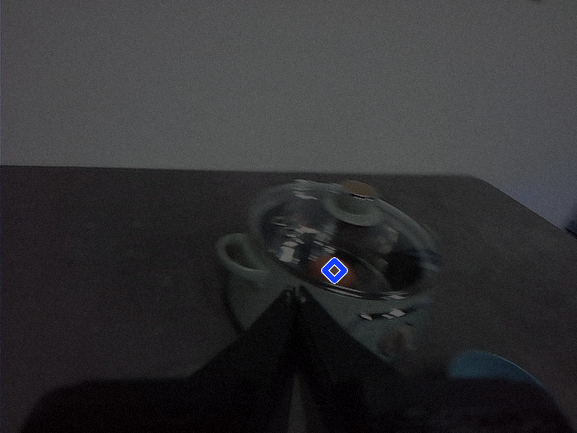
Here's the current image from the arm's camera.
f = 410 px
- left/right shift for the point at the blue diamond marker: Right: 1.9 in
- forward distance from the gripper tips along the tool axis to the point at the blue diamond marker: 13.5 in
